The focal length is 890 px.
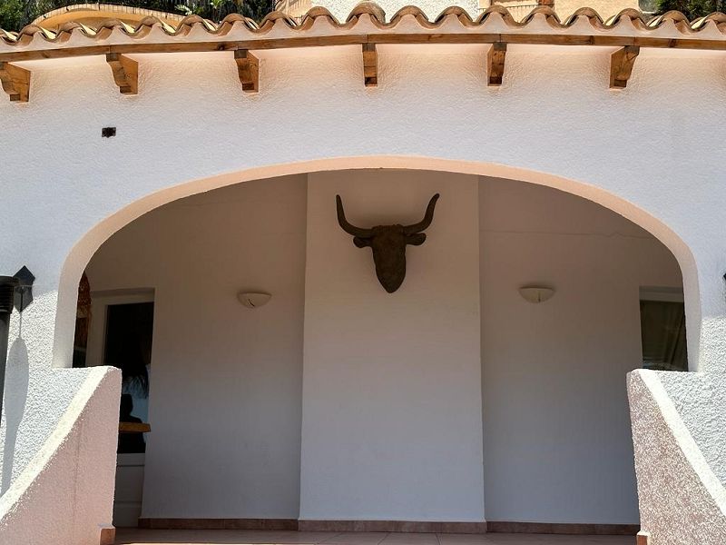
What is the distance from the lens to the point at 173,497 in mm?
10477

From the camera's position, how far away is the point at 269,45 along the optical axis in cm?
688

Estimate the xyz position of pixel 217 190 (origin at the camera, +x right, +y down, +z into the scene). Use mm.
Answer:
(-1804, -1017, 11031)

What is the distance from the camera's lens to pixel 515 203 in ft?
35.3

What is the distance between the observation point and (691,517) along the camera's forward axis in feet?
18.1

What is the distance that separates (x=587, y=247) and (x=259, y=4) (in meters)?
22.5

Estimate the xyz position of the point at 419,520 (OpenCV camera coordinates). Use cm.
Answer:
(61, 266, 954)

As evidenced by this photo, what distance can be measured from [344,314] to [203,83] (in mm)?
3566

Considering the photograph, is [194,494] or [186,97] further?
[194,494]

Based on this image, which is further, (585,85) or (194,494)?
(194,494)

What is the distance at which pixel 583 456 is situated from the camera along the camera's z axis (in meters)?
10.2

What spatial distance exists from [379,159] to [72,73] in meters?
2.75

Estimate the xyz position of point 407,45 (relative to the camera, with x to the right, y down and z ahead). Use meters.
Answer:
(0.36, -1.80, 7.08)

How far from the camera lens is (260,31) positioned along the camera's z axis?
22.4 ft

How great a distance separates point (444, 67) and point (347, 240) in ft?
11.3

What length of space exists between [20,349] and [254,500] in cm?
407

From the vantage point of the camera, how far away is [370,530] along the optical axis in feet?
31.2

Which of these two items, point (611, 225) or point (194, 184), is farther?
point (611, 225)

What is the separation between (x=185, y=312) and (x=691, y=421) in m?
6.37

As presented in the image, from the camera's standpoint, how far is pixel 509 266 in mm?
10594

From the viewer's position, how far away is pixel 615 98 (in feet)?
23.4
